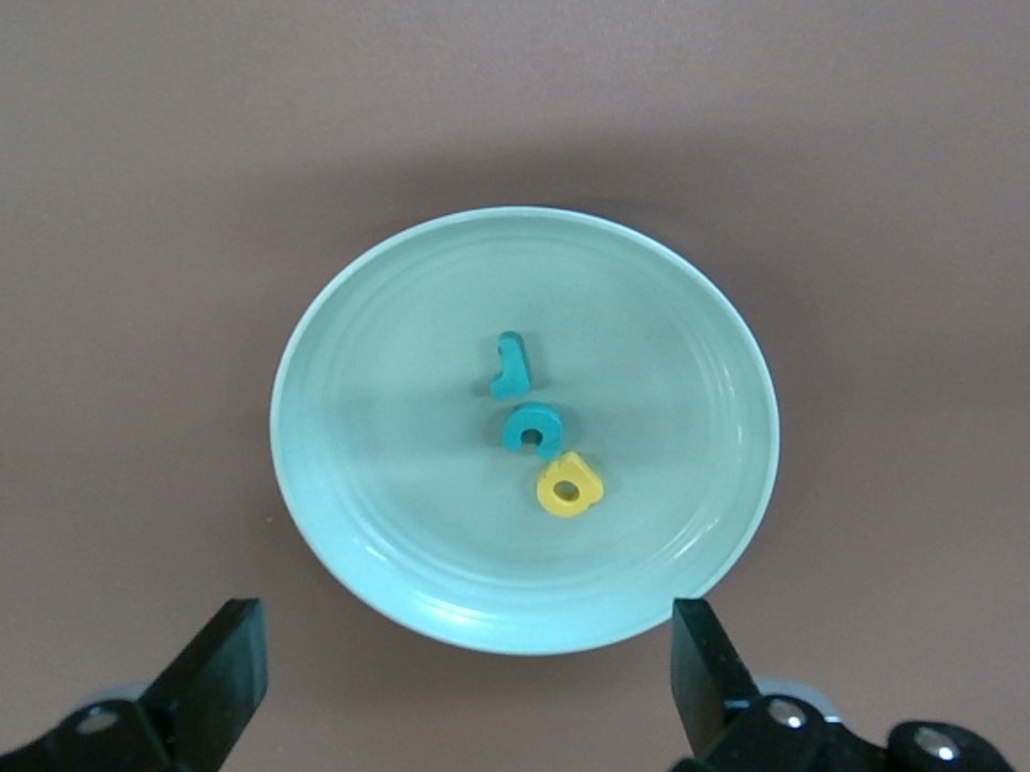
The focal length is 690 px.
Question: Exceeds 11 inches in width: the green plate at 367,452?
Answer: No

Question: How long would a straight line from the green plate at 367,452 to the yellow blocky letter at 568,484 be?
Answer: 3.4 inches

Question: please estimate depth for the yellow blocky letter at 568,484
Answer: 11.7 inches

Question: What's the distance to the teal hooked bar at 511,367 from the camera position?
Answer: 10.7 inches

